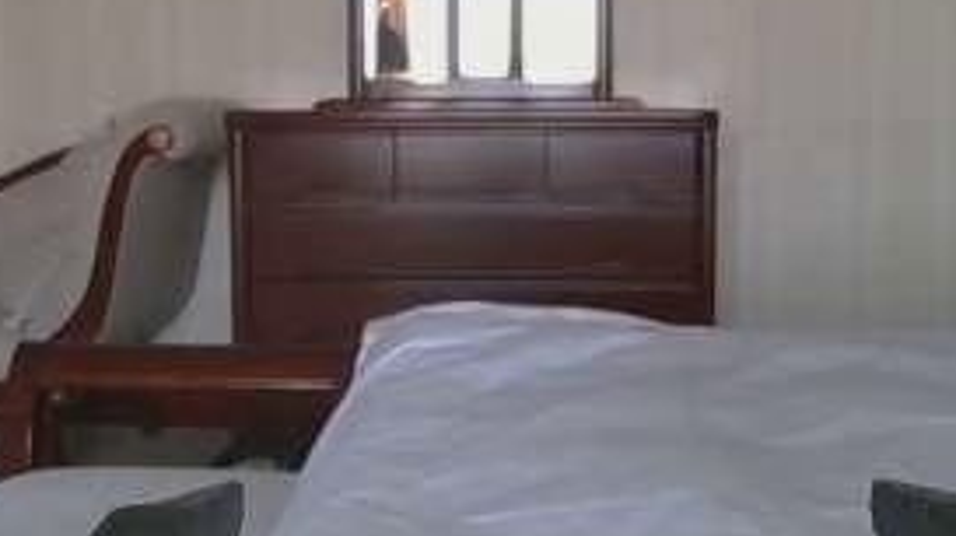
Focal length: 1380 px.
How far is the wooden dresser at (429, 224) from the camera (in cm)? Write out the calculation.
Physical span ≈ 110.5 cm
Endpoints: (236, 224), (712, 224)
Span in pixels = 712 − 236 = 476 px
Distance from the camera = focal length × physical span ÷ span in pixels = 1380 × 110.5 ÷ 476 = 320.4 cm
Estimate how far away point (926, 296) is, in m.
3.626
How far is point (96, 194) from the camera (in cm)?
302.1
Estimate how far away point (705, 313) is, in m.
3.203
